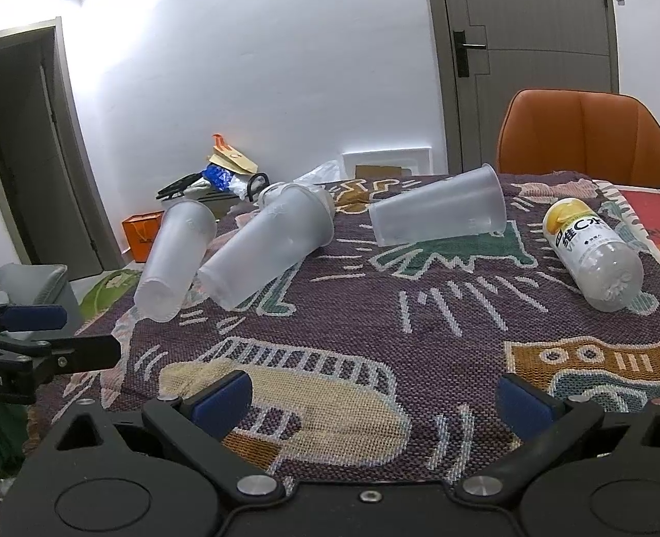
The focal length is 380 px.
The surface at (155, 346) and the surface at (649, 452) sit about 39 centimeters from each other.
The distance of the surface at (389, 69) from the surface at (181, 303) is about 165 centimeters.
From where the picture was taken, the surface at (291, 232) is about 41 centimeters away.
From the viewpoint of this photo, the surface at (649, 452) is 5 centimeters away.
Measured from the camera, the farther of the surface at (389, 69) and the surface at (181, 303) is the surface at (389, 69).
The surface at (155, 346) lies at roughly 36 centimeters from the camera.
